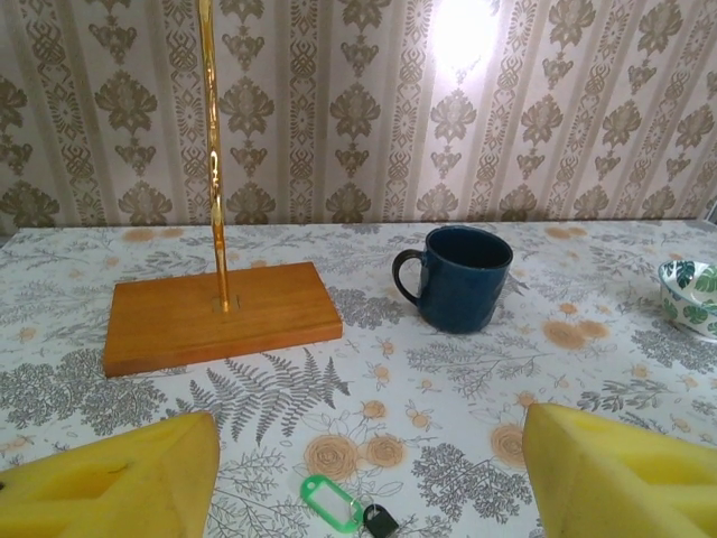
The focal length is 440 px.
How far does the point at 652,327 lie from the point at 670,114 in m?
0.393

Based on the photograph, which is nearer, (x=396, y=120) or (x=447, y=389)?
(x=447, y=389)

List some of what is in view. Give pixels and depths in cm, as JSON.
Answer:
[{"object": "green tag", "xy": [332, 501], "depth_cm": 29.5}, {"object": "dark blue mug", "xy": [465, 278], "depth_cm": 41.2}]

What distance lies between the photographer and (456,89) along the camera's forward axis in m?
0.595

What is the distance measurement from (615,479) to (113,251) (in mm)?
585

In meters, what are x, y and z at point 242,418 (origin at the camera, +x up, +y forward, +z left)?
(-0.119, 0.347, 0.095)

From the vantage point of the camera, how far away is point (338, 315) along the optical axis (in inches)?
18.45

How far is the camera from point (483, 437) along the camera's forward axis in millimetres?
351

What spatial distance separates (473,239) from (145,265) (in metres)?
0.382

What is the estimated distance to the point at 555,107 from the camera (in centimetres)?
63.7

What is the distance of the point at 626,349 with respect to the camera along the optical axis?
460 mm

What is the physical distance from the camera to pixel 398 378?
1.309 ft

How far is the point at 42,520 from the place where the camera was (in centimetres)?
5.9

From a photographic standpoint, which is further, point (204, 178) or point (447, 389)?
point (204, 178)

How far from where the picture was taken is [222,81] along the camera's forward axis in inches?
20.96

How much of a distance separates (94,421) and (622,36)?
2.518 ft

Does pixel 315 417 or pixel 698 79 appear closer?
pixel 315 417

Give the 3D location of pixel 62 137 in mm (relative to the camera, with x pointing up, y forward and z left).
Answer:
(162, 530, 368)
